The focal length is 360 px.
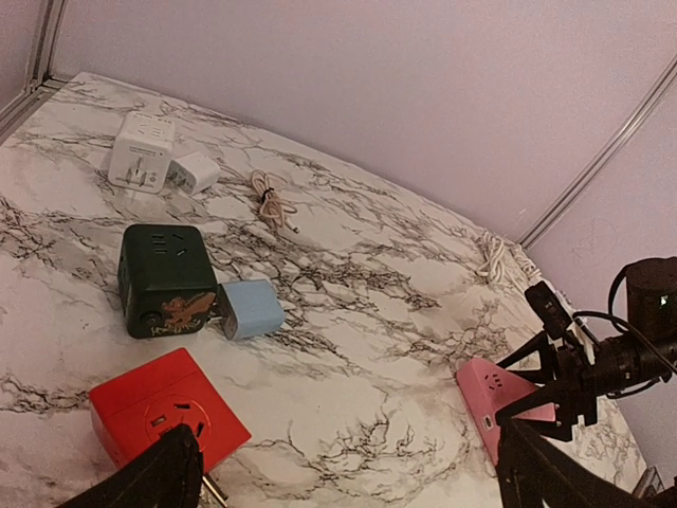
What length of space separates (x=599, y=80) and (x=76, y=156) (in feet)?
3.311

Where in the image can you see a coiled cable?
(273, 202)

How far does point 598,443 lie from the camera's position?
0.451 meters

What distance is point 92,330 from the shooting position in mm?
195

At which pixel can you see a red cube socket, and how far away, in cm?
(160, 418), 13.6 cm

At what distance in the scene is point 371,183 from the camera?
633 millimetres

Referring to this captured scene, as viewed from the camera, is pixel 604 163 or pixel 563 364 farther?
pixel 604 163

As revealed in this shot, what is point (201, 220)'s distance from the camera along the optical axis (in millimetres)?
329

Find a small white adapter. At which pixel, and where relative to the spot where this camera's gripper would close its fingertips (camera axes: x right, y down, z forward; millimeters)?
[196,170], offset (-151, -144, 240)

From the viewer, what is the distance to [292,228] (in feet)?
1.313

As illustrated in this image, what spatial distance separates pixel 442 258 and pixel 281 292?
33.5 cm

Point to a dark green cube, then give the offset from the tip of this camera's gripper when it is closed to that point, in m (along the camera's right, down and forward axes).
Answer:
(164,277), offset (-0.108, -0.043, 0.101)

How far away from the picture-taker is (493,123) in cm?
67.2

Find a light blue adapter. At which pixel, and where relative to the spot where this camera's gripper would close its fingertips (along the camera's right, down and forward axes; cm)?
(252, 309), offset (-6.9, -1.7, 16.3)

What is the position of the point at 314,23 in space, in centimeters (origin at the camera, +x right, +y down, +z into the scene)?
(-4.7, -36.2, 46.3)

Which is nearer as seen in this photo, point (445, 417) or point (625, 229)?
point (445, 417)

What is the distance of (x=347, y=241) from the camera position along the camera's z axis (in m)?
0.448

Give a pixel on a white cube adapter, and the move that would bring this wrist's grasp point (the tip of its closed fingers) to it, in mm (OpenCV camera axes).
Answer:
[141, 151], offset (-183, -151, 181)

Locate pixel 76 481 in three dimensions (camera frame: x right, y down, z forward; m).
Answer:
(-0.145, 0.118, 0.129)

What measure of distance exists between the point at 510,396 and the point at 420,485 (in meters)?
0.152

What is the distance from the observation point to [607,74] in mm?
628

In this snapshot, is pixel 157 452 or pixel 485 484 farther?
pixel 485 484

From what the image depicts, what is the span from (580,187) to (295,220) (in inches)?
33.84
